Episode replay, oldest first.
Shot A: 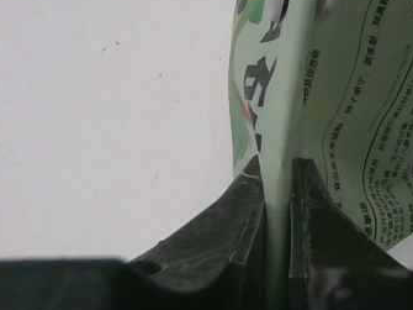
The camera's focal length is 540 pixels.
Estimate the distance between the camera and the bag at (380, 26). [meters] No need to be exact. roughly 0.18 m
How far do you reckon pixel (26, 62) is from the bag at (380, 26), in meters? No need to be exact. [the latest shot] roughly 0.30 m
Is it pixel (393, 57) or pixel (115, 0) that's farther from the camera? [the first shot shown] pixel (115, 0)
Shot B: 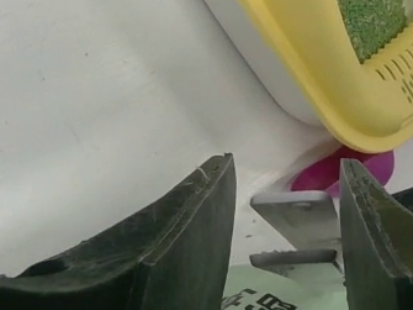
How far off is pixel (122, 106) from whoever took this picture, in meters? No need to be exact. roughly 0.41 m
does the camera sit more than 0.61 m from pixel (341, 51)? no
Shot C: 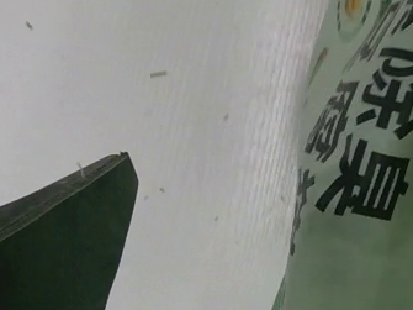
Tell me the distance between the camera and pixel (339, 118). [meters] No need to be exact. roughly 0.15 m
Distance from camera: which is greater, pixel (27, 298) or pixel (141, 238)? pixel (141, 238)
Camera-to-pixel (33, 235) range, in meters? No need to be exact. roughly 0.10 m
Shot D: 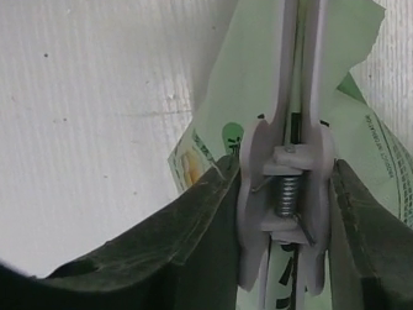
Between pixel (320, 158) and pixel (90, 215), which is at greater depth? pixel (90, 215)
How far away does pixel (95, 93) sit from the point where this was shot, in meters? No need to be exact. roughly 0.30 m
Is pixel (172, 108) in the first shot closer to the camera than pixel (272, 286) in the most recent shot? no
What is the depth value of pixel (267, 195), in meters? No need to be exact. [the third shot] roughly 0.34 m
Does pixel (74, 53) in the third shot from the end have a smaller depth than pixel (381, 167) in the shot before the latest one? no
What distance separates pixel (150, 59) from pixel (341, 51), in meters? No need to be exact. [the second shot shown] roughly 0.15 m
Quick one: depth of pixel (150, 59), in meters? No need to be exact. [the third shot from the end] roughly 0.43 m
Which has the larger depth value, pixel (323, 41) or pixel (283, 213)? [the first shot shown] pixel (323, 41)
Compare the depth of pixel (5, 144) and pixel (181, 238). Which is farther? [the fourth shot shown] pixel (5, 144)
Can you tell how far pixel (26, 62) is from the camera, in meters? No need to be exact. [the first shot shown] roughly 0.41 m
